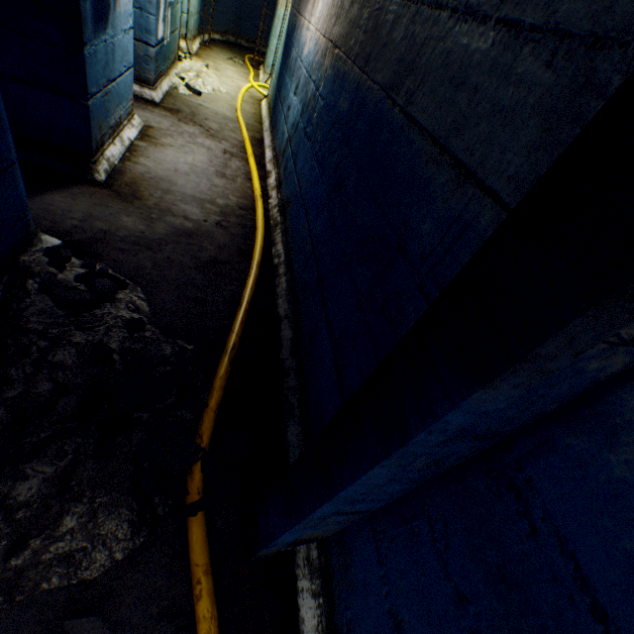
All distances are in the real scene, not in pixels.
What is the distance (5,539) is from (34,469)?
23cm

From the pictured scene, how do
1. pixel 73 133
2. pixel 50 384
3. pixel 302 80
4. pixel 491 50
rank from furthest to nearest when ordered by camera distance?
pixel 302 80 → pixel 73 133 → pixel 50 384 → pixel 491 50

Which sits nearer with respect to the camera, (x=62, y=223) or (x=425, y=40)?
(x=425, y=40)

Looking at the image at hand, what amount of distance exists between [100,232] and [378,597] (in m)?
2.80

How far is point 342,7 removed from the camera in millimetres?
2496

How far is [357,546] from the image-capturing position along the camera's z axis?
118cm

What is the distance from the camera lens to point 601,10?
675 mm

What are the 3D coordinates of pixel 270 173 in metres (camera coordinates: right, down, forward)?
(-0.60, -1.87, 4.13)

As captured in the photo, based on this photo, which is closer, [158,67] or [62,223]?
[62,223]

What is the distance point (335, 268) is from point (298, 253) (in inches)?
32.3

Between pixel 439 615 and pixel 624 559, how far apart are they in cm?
51

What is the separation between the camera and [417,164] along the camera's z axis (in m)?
1.21

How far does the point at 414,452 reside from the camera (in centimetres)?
61

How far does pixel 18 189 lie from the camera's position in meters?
1.76

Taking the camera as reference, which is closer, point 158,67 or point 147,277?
point 147,277

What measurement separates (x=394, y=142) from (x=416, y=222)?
489 millimetres

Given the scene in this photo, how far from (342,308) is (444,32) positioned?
1.17m

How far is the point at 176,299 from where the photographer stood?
2262 millimetres

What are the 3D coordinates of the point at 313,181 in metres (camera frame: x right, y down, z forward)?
(-0.03, -1.05, 2.47)

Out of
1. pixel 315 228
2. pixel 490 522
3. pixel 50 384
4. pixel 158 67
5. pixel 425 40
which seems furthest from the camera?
pixel 158 67

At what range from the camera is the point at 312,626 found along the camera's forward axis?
1.28 m

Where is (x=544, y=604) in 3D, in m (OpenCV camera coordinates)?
(0.43, 0.54, 0.60)

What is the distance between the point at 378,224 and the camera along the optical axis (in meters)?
1.41
